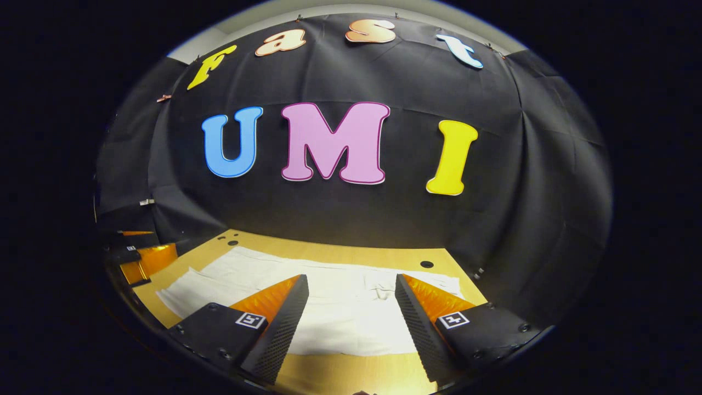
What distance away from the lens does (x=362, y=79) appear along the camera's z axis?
44.1cm

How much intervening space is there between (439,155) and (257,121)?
656 mm

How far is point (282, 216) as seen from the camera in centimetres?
68.4

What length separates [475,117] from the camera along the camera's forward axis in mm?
452

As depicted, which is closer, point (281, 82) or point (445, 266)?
point (281, 82)

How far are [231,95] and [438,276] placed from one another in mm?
1116

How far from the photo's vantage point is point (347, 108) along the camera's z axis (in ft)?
1.595

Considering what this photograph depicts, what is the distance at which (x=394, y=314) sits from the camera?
1.142ft

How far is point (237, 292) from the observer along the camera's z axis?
373 mm

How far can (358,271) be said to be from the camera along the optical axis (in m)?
0.550

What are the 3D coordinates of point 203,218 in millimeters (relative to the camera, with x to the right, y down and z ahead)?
(-778, 99, 675)

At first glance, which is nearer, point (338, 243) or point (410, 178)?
point (410, 178)

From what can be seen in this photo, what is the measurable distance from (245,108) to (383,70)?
522 millimetres

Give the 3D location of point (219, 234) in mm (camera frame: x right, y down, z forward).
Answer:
(-682, 191, 709)

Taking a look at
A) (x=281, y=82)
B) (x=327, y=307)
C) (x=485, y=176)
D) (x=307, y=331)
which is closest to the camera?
(x=307, y=331)

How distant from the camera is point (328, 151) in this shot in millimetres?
541

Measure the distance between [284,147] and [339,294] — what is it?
563mm

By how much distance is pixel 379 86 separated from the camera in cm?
44.9

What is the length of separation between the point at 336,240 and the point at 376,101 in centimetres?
61.3

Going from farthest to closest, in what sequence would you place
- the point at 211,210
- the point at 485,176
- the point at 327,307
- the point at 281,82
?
the point at 211,210 → the point at 485,176 → the point at 281,82 → the point at 327,307

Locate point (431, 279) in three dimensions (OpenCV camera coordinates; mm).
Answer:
(268, 294, 493)

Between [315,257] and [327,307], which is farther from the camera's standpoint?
[315,257]

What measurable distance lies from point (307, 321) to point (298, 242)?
18.26 inches
